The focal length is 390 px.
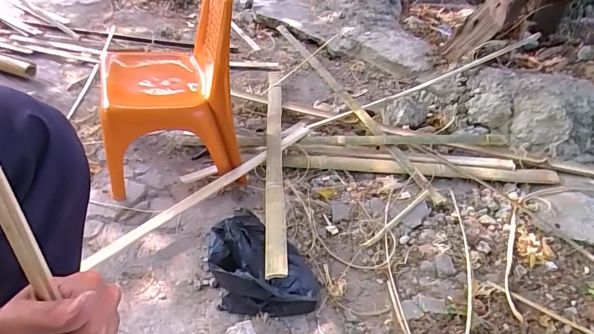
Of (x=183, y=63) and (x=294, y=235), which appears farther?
(x=183, y=63)

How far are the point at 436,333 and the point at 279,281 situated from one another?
0.959ft

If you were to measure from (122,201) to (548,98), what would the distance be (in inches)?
42.44

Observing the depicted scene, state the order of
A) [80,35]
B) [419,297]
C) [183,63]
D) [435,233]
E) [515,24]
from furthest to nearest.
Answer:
[80,35], [515,24], [183,63], [435,233], [419,297]

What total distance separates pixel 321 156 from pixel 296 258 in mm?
316

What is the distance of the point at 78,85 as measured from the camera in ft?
4.084

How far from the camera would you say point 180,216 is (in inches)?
33.81

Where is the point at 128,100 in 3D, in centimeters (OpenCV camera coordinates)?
(-35.4, -14.0, 82.1)

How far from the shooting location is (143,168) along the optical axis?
99.5 centimetres

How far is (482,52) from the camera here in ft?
3.889

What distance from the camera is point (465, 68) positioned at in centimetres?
114.6

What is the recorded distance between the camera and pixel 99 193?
90.2cm

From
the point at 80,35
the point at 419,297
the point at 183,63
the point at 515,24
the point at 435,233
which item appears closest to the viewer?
the point at 419,297

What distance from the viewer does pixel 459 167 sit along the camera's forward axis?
0.964 m

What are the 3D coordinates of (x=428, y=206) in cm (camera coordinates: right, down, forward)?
(29.5, 8.9, 87.4)

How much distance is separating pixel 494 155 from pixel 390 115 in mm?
301

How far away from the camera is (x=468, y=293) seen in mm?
736

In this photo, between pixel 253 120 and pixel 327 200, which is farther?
pixel 253 120

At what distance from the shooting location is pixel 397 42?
1.351 metres

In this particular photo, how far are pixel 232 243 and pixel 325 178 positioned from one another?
1.045 ft

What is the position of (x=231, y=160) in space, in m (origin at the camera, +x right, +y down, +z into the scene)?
(-0.153, -0.014, 0.917)

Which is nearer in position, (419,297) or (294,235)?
(419,297)

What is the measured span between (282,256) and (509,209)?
0.543 meters
